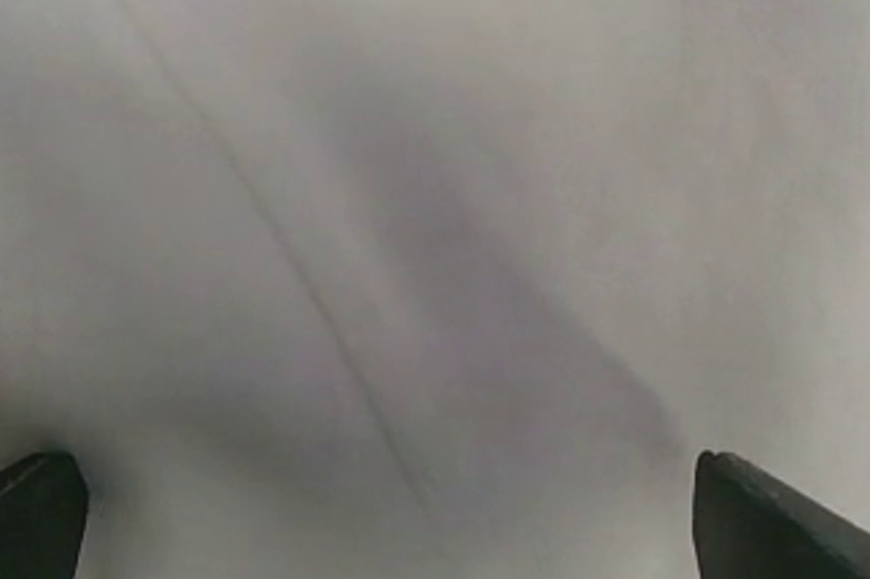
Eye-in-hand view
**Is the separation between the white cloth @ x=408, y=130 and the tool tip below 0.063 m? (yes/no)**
yes

